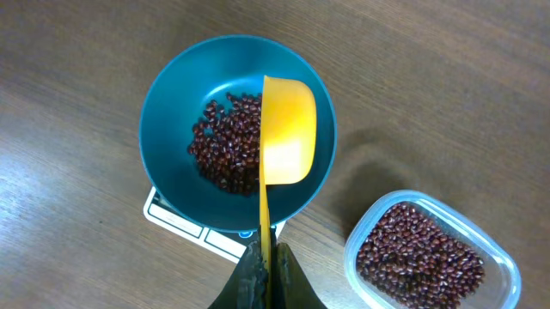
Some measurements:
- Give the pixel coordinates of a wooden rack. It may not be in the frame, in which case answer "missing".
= missing
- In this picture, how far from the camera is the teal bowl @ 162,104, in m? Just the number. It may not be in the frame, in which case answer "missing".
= 0.255
